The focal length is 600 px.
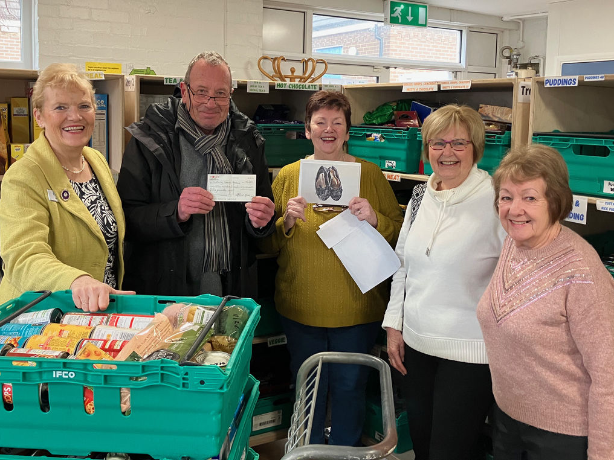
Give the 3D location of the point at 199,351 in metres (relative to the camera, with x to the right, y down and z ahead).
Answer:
(-0.21, 0.24, 1.19)

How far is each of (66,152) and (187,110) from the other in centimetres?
53

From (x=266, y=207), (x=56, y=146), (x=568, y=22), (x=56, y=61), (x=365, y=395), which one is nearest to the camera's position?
(x=56, y=146)

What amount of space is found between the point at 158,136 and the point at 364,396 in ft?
4.77

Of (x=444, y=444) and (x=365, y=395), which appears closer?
(x=444, y=444)

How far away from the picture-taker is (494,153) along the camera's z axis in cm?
246

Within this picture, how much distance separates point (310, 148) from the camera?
3.25 meters

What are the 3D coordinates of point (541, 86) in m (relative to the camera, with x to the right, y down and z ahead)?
(0.88, -0.54, 2.28)

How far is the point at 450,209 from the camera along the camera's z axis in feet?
6.75

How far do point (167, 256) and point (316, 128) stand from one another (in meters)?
0.81

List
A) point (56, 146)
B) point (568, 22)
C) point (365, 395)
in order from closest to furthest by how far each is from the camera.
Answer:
1. point (56, 146)
2. point (365, 395)
3. point (568, 22)

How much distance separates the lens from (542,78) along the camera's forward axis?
227cm

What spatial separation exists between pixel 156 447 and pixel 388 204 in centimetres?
178

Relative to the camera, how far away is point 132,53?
5.99m

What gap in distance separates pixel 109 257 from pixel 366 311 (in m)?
1.12

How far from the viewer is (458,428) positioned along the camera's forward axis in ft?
6.57

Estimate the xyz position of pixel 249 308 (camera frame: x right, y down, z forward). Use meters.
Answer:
(-0.14, 0.19, 1.42)

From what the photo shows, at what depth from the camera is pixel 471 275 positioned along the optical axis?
1978 mm

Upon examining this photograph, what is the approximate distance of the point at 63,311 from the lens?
147cm

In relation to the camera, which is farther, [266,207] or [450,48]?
[450,48]

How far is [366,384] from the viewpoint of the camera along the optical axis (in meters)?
2.88

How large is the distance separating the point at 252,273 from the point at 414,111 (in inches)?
44.6

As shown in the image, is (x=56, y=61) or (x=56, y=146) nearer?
(x=56, y=146)
